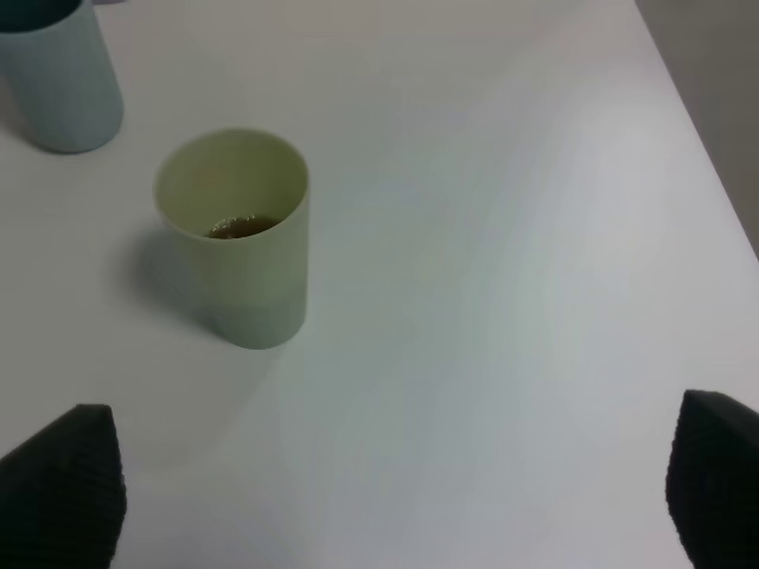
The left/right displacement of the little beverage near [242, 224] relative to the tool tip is 6.7 cm to the left.
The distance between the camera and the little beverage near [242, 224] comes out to 37.7 cm.
